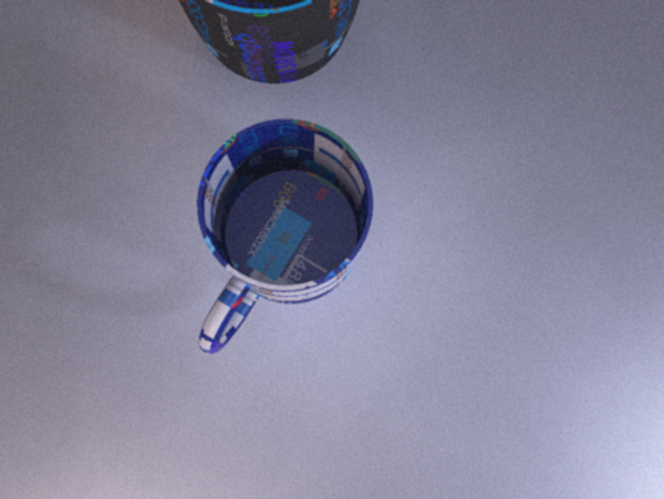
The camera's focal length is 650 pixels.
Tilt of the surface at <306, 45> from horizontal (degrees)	86
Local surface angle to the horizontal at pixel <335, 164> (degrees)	89
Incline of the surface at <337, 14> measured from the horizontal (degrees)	88
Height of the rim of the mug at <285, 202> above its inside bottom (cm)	6.7
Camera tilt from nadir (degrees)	10
